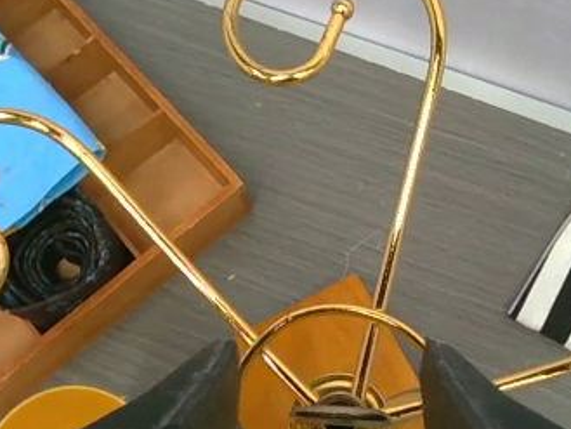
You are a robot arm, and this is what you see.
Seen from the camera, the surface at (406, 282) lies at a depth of 19.5 in.
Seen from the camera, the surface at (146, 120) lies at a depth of 20.0 in.
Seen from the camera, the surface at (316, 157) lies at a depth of 21.2 in.
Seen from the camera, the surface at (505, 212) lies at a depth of 20.0 in.
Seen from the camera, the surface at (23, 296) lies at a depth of 18.1 in.
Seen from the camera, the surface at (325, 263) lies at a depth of 19.9 in.
